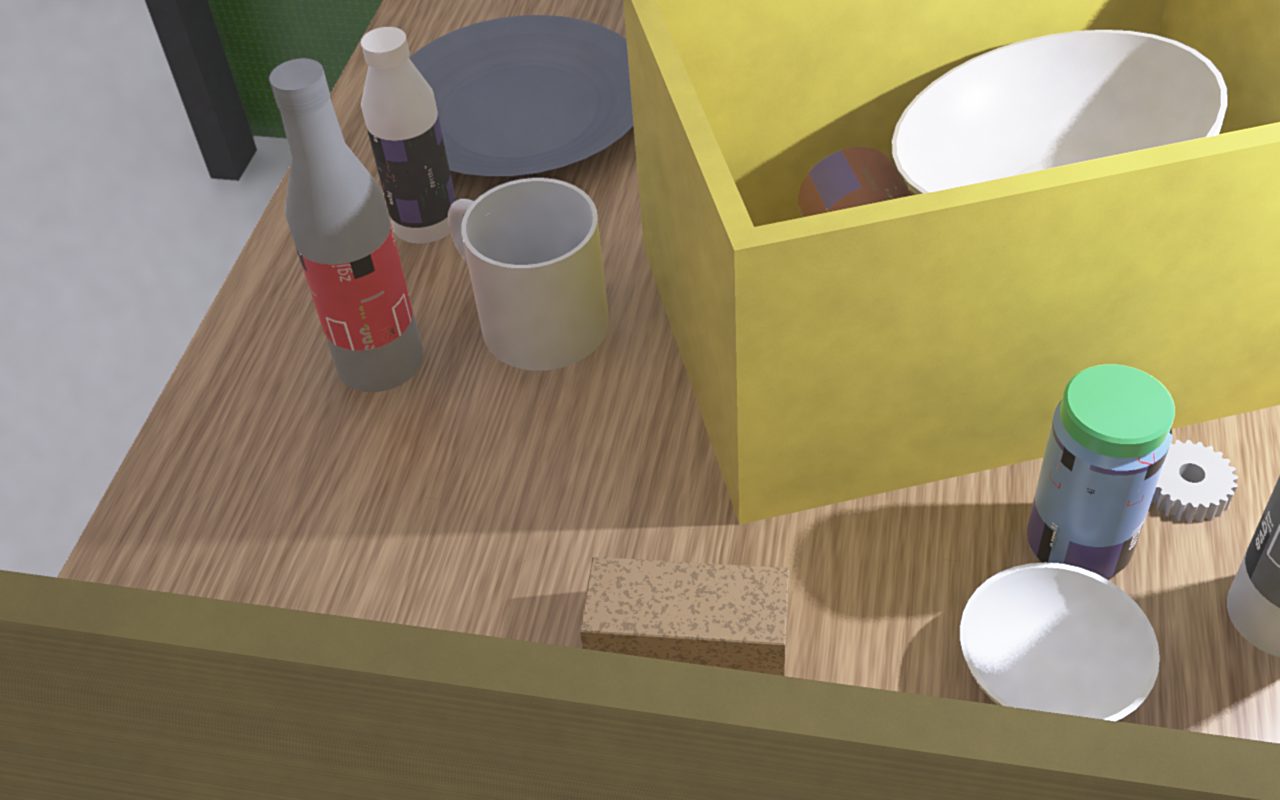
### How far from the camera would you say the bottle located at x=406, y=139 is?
37.7 in.

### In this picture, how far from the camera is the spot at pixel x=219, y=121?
92.8 in.

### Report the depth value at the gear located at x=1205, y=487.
32.1 in.

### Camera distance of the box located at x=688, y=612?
29.8 in.

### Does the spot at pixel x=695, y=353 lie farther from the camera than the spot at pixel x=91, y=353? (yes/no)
No.

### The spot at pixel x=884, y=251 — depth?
27.4 in.

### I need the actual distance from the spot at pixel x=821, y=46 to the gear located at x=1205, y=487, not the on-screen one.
14.2 in.

